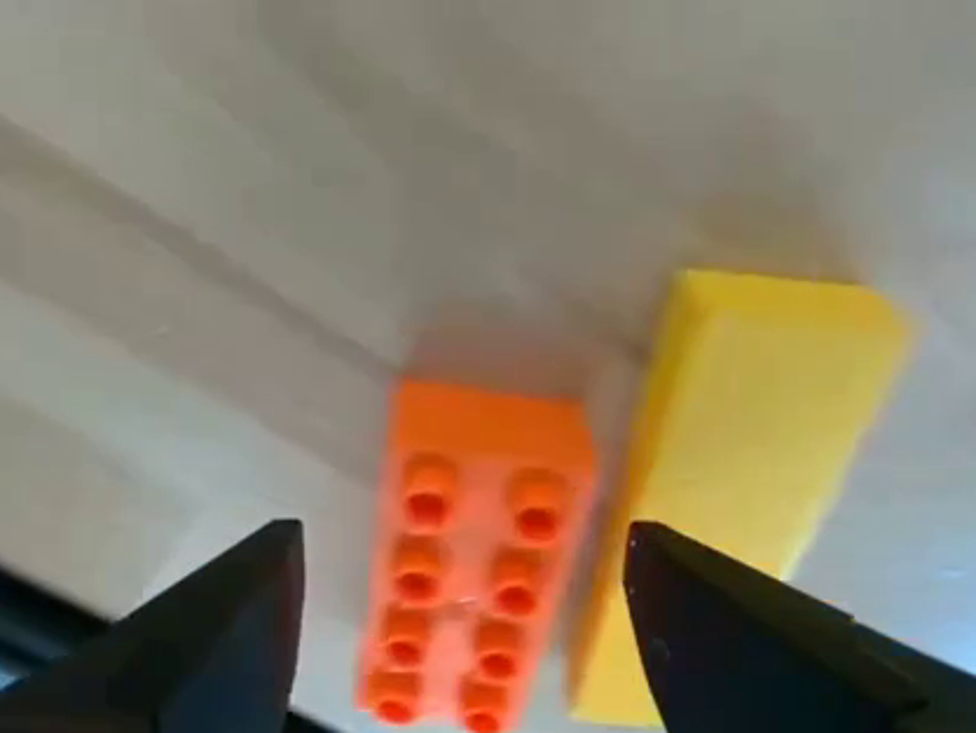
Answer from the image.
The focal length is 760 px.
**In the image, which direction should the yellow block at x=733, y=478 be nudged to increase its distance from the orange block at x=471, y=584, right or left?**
right

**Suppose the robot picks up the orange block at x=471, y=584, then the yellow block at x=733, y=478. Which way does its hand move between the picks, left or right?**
right

